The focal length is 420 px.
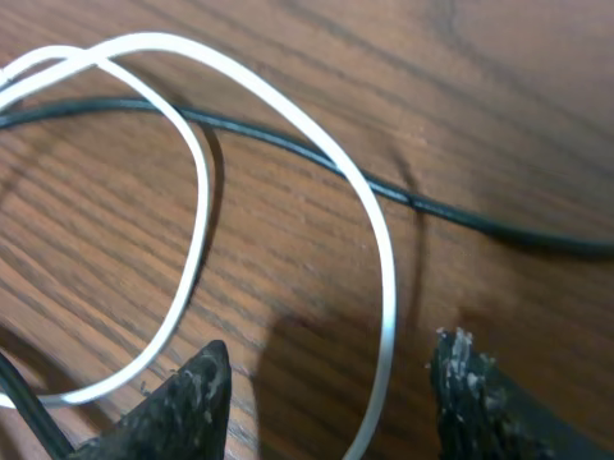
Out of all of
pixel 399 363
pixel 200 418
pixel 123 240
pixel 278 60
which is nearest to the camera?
pixel 200 418

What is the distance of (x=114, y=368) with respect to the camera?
0.388ft

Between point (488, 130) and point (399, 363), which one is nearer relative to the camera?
point (399, 363)

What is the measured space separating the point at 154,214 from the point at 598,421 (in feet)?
0.455

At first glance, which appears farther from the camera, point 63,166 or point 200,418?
point 63,166

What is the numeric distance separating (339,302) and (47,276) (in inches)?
3.57

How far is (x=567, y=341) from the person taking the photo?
11.0 cm

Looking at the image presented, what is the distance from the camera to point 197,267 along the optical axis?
0.416 ft

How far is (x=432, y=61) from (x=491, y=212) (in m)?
0.062

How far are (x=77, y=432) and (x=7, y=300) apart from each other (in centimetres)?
4.7

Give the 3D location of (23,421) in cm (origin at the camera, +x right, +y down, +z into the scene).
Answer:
(-7.7, 5.2, 11.5)

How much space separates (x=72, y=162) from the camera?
14.6 centimetres

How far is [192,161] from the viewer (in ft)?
0.466

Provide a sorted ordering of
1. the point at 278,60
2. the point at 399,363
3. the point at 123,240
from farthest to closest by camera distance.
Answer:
1. the point at 278,60
2. the point at 123,240
3. the point at 399,363

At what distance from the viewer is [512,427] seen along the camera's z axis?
2.42 inches

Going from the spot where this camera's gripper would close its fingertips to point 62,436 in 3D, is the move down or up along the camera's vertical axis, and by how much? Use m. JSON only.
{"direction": "down", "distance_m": 0.020}

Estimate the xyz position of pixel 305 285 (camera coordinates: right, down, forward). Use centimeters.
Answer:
(0.0, 1.6, 12.2)

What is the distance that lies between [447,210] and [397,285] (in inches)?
1.12

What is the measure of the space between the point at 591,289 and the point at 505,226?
2.9cm

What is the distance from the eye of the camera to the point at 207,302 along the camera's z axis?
4.86 inches

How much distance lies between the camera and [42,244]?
0.443 ft

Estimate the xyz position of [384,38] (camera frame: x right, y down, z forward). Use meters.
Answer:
(0.029, -0.072, 0.155)

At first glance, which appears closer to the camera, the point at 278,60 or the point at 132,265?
the point at 132,265

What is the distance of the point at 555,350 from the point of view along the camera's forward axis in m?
0.109

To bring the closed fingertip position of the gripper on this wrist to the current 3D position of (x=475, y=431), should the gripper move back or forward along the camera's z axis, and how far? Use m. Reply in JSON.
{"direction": "back", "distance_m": 0.039}

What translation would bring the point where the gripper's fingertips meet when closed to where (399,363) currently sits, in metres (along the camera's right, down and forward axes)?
(0.022, 0.002, 0.017)

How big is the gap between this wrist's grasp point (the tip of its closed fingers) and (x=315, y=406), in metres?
0.020
